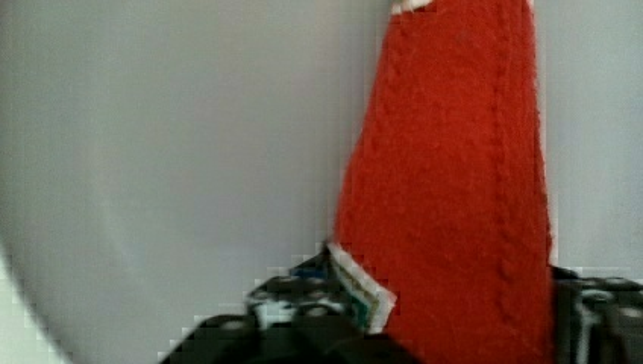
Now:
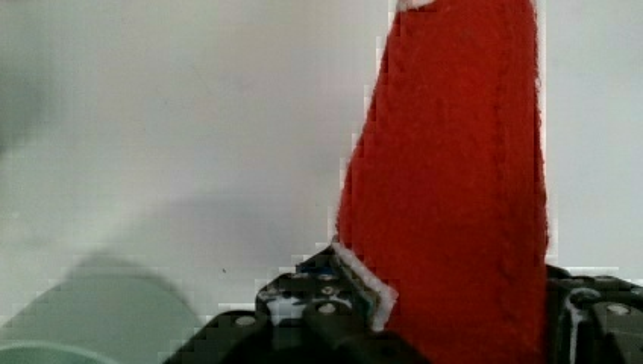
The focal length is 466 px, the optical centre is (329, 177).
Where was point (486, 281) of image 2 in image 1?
moved
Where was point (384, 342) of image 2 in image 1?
on the gripper
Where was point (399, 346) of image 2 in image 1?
on the gripper
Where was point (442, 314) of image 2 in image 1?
moved
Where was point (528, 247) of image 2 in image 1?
moved
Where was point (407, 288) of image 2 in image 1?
moved
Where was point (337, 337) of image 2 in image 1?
on the gripper
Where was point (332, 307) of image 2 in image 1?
on the gripper
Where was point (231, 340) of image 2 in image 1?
on the gripper
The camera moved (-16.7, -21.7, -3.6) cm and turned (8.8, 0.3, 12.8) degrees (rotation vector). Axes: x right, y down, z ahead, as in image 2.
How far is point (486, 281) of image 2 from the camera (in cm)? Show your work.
Match in image 1: it moved, so can't triangulate
Estimated depth ≈ 17.5 cm
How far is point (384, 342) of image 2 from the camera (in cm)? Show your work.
Match in image 1: it moves with the camera, so can't triangulate
Estimated depth ≈ 8.7 cm
